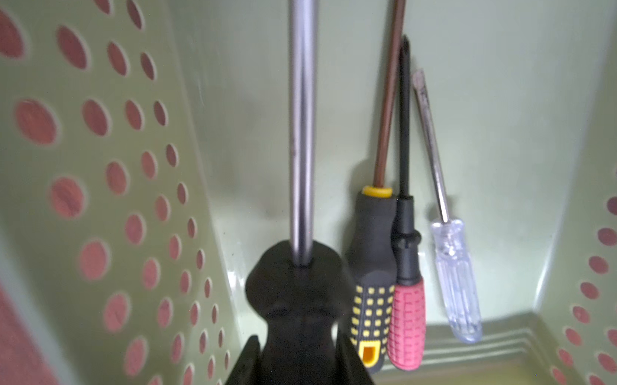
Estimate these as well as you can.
What's the as-the-crow-flies distance from pixel (365, 59) to pixel (14, 67)? Use m. Roughly is fine. Answer: 0.11
What is the true 3D distance from pixel (351, 247) to pixel (348, 91)? Use m. Roughly is fine. Answer: 0.07
Report the depth value at pixel (351, 247). Use m. Roughly is fine. Answer: 0.13
How far off is pixel (469, 4) from whoever took this picture? Use m. Roughly is fine. Answer: 0.11
